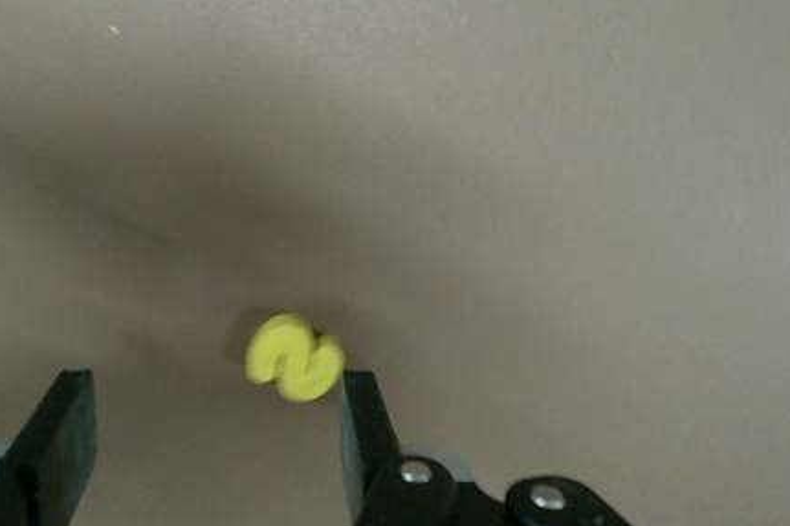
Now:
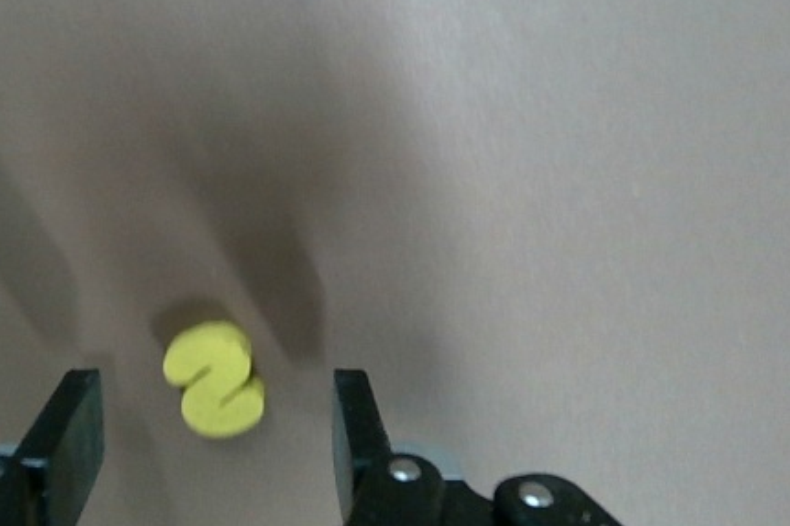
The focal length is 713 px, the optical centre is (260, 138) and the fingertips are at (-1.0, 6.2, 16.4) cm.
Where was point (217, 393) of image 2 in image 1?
[298, 374]
